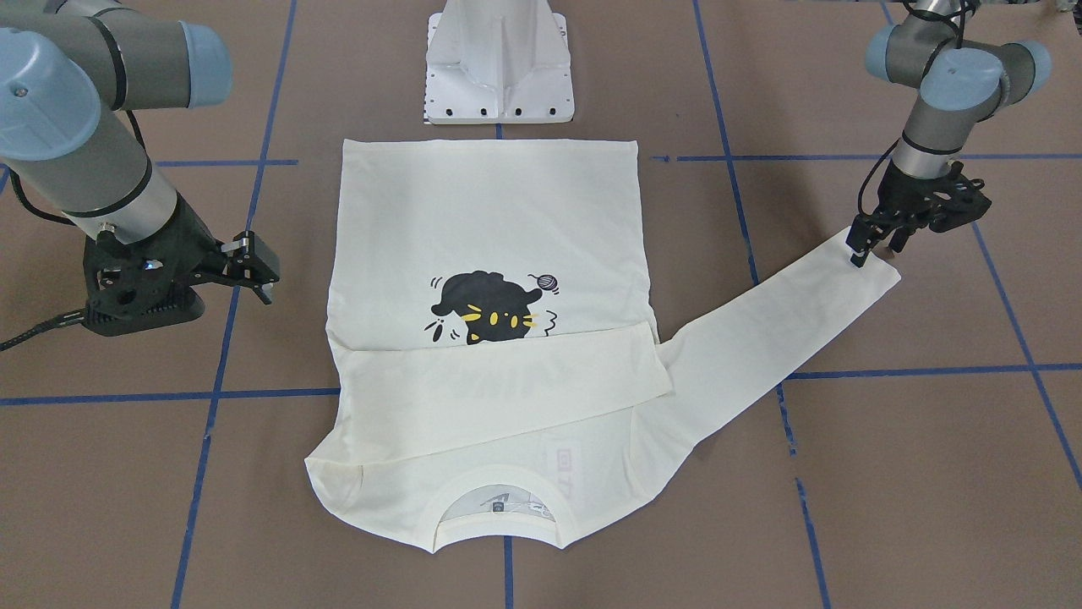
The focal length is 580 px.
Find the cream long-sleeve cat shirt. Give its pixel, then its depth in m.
(500, 359), 0.841 m
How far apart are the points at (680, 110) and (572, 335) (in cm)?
49.7
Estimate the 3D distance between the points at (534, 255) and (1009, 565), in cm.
76.7
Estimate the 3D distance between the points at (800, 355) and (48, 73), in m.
0.89
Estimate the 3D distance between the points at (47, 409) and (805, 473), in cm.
103.2
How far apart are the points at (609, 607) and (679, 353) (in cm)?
35.5
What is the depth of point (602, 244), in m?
0.93
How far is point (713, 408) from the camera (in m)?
0.83
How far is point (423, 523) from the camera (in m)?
0.75
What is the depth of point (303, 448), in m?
0.78
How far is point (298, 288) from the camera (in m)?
0.88
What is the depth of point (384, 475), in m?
0.78
